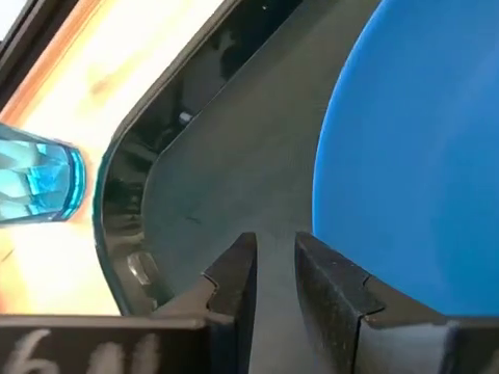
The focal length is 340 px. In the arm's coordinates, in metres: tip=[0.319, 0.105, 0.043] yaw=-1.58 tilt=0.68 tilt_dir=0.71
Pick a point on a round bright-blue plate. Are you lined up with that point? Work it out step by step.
Round bright-blue plate: at (445, 198)
Spot straight below the gripper: (323, 245)
Gap right in the image ≈ 0.050 m
Gap up in the image ≈ 0.018 m
Image right, in the arm's axes = (cos(yaw), sin(yaw)) = (cos(-1.58), sin(-1.58)) = (-0.009, -1.000)
Image up, in the arm's axes = (-sin(yaw), cos(yaw)) = (1.000, -0.009)
Move = gap right · image right + gap up · image up = 0.050 · (-0.009, -1.000) + 0.018 · (1.000, -0.009) = (0.018, -0.050) m
Goal = tip + move = (0.319, 0.105) + (0.018, -0.050) = (0.337, 0.055) m
Length of the move = √(0.018² + (-0.050)²) = 0.053 m
Lined up (within 0.02 m)? 0.053 ≥ 0.02, so no
